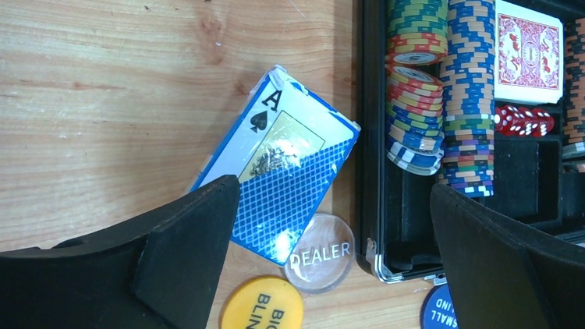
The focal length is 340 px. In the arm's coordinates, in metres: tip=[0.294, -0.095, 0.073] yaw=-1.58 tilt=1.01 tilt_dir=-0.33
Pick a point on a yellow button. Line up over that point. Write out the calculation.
Yellow button: pixel (264, 306)
Where the gripper would land: (299, 182)
Error right in the image ≈ -0.012 m
Error up in the image ≈ -0.073 m
Image right, in the arm's axes = (cos(yaw), sin(yaw)) = (cos(-1.58), sin(-1.58)) = (-0.009, -1.000)
Image up, in the arm's axes = (-sin(yaw), cos(yaw)) = (1.000, -0.009)
Move = error right × image right + error up × image up = -0.012 × (-0.009, -1.000) + (-0.073) × (1.000, -0.009) = (-0.073, 0.013) m
New position = tip + move = (0.294, -0.095) + (-0.073, 0.013) = (0.221, -0.082) m
Length of the move = √((-0.073)² + 0.013²) = 0.074 m
Already lined up (within 0.02 m)? 0.074 ≥ 0.02, so no
